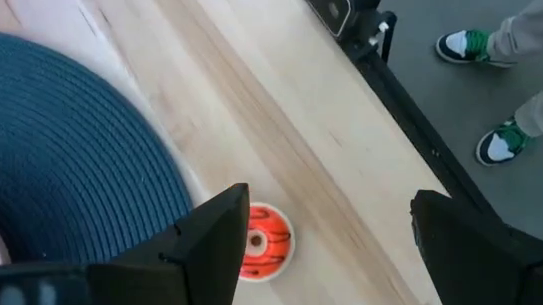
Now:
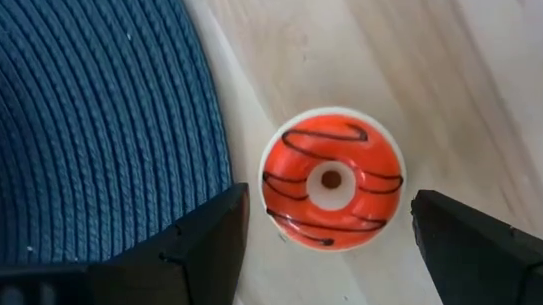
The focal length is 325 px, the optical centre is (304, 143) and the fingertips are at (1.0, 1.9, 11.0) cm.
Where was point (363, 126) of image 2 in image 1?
[266, 210]
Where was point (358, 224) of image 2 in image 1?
[270, 260]
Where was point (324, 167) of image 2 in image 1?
[251, 234]
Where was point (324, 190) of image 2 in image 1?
[252, 246]
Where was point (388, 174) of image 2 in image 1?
[281, 232]
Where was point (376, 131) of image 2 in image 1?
[273, 211]
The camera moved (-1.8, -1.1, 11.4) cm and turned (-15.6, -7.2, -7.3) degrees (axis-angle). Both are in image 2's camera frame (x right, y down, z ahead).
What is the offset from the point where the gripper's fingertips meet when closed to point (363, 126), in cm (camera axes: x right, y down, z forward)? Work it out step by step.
Match in image 1: (266, 210)
Lens distortion: small
Without the rotation = (266, 210) rotated by (15.6, 7.2, 7.3) degrees = (305, 118)
Shift in x = 305 - 363 = -58 px
Pixels from centre = 305 - 304 = 1 px
Depth = (focal length * move right - pixels from centre * move ahead) / shift = (325 * (-1.8) - 1 * 11.4) / (-58) = (-585 - 11.4) / (-58) = -596.4 / (-58) = 10.3 cm
Right of the camera = (x - centre x) * depth / focal length = (363 - 304) * 10.3 / 325 = 1.9 cm
Down from the camera = (y - centre y) * depth / focal length = (126 - 143) * 10.3 / 325 = -0.5 cm
From the fingertips = (right, down, depth) - fingertips = (1.9, -0.5, 10.3) - (1.0, 1.9, 11.0) = (0.9, -2.4, -0.7) cm
If I closed now, would that point be between the fingertips? no
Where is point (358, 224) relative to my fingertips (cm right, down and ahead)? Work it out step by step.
Match in image 1: (270, 260)
Lens distortion: small
Without the rotation = (270, 260) rotated by (15.6, 7.2, 7.3) degrees = (304, 164)
Shift in y = 164 - 224 = -60 px
Pixels from centre = 164 - 143 = 21 px
Depth = (focal length * move down - pixels from centre * move ahead) / shift = (325 * (-1.1) - 21 * 11.4) / (-60) = (-357.5 - 239.4) / (-60) = -596.9 / (-60) = 9.9 cm
Right of the camera = (x - centre x) * depth / focal length = (358 - 304) * 9.9 / 325 = 1.6 cm
Down from the camera = (y - centre y) * depth / focal length = (224 - 143) * 9.9 / 325 = 2.5 cm
From the fingertips = (right, down, depth) - fingertips = (1.6, 2.5, 9.9) - (1.0, 1.9, 11.0) = (0.6, 0.6, -1.1) cm
If I closed now, would that point be between the fingertips? yes
